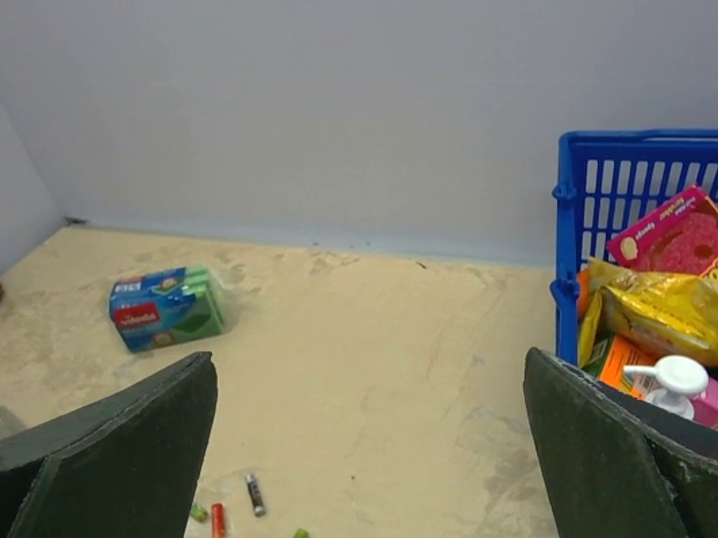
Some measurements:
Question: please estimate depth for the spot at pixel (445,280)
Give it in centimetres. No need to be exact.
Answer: approximately 72 cm

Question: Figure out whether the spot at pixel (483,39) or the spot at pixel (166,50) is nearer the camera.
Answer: the spot at pixel (483,39)

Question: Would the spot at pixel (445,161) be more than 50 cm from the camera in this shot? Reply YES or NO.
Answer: YES

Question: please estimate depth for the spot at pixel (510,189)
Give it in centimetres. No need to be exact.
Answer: approximately 69 cm

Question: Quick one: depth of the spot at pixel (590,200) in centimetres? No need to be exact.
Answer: approximately 59 cm

